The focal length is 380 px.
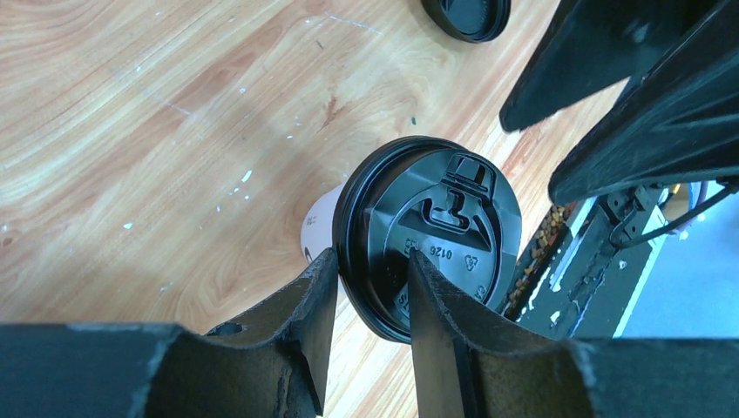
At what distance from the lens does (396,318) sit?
0.480 ft

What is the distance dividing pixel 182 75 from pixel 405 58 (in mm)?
159

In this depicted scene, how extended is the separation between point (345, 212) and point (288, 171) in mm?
116

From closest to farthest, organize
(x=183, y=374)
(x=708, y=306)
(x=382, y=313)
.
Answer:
1. (x=183, y=374)
2. (x=382, y=313)
3. (x=708, y=306)

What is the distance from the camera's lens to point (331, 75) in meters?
0.264

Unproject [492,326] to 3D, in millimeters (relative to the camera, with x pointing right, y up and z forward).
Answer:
(24, -24, 78)

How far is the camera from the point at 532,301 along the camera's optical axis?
34.2 centimetres

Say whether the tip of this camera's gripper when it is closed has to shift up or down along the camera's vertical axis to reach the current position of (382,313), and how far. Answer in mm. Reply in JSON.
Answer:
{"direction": "down", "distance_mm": 22}

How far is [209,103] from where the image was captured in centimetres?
22.8

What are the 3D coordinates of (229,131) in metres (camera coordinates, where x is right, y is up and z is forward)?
(-0.091, 0.051, 0.233)

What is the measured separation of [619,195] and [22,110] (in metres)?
0.482

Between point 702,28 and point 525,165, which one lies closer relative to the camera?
point 702,28

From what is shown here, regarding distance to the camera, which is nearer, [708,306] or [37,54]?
[37,54]

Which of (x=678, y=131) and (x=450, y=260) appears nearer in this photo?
(x=678, y=131)

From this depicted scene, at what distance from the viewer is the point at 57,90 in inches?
7.70

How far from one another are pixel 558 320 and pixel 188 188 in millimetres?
334

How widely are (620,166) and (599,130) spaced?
15mm

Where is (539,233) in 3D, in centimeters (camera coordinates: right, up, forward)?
(16.0, -2.1, 36.9)

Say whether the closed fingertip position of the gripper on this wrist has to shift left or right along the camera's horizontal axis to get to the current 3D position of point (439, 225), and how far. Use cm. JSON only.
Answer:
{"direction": "right", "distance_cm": 2.7}

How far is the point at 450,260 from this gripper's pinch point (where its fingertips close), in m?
0.034

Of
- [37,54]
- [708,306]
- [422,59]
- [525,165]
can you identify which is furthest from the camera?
[708,306]

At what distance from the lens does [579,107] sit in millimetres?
383

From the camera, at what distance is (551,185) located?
0.134 metres

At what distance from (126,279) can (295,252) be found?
0.095 m

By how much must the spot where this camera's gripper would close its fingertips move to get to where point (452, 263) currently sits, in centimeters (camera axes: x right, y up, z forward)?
(3.4, -0.4, 1.0)

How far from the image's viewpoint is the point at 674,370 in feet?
0.106

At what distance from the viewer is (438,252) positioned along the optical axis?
15.6 centimetres
